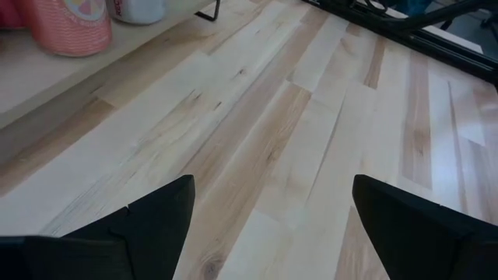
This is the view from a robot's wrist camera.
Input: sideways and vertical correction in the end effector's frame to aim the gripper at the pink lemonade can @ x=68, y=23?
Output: The gripper should go 6.4 inches left and 3.0 inches up.
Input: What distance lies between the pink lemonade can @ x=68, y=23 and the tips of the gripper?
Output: The pink lemonade can @ x=68, y=23 is 8.7 inches away.
